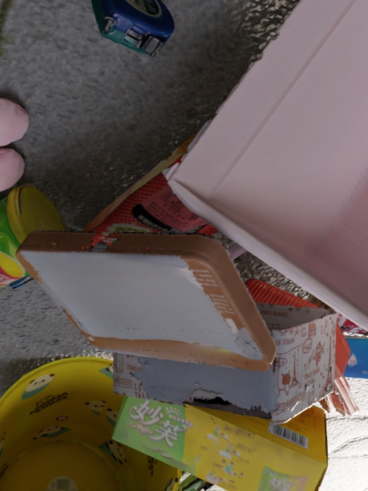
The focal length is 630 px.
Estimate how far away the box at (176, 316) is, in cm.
51.8
